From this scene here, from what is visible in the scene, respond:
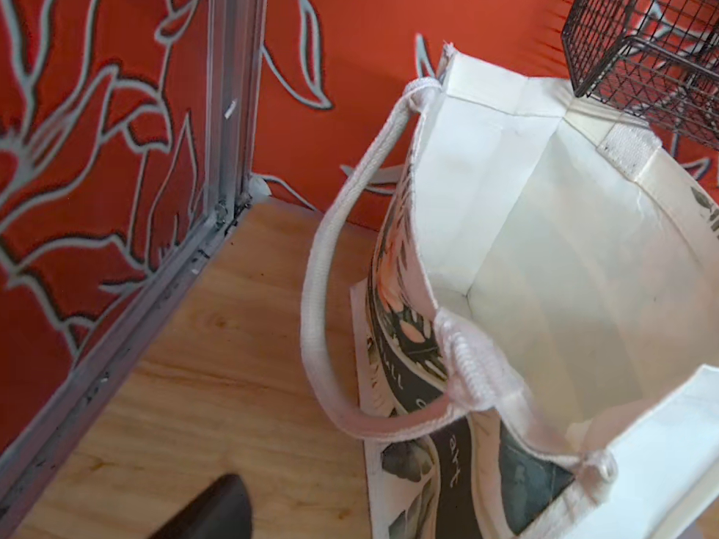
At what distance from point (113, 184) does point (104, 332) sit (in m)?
0.13

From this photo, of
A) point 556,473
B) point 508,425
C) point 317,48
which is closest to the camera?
point 508,425

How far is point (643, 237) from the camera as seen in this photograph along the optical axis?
0.33 m

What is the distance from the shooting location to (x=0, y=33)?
27.3 cm

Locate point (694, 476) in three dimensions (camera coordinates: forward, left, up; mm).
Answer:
(222, -165, -98)

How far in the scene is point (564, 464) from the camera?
6.58 inches

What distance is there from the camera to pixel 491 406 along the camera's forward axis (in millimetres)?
169

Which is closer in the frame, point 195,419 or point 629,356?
point 629,356

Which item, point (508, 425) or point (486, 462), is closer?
point (508, 425)

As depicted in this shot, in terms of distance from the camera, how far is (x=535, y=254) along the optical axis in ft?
1.38

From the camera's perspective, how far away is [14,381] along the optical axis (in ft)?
1.29

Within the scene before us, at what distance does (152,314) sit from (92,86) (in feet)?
0.65

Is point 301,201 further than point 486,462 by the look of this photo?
Yes

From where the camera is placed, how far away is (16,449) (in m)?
0.41

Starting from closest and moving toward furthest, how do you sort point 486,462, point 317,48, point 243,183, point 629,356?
point 486,462 → point 629,356 → point 317,48 → point 243,183

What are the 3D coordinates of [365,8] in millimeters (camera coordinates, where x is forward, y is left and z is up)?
(443, -8, 222)

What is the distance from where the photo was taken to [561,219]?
0.39 meters

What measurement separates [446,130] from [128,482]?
0.30 metres

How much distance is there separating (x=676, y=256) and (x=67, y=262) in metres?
0.41

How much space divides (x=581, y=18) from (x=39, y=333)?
448mm

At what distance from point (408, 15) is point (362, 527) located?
39.2cm

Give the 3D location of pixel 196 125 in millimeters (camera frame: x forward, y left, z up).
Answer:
(493, 140, 125)

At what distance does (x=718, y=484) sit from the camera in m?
0.22
